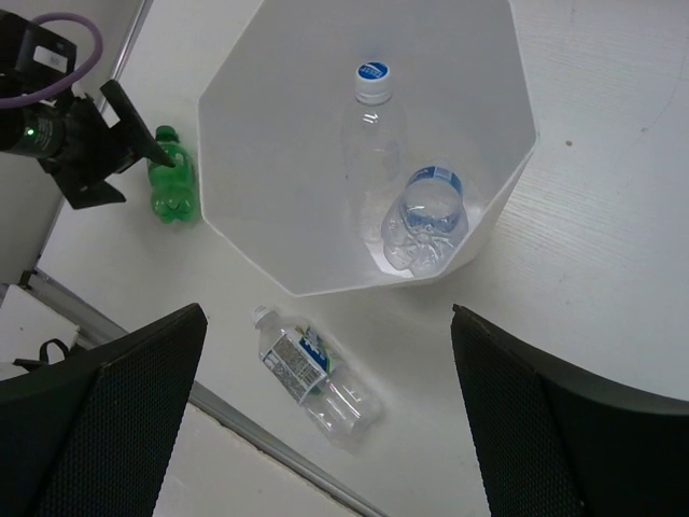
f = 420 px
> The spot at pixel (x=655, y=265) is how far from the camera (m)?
0.433m.
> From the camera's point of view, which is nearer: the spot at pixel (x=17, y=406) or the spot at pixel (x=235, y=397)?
The spot at pixel (x=17, y=406).
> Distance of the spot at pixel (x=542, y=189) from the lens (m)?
0.478m.
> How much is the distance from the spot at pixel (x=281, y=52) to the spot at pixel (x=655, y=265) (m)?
0.420m.
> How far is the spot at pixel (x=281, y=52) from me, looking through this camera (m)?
0.304m.
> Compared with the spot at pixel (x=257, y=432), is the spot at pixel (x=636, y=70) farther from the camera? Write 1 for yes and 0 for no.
0
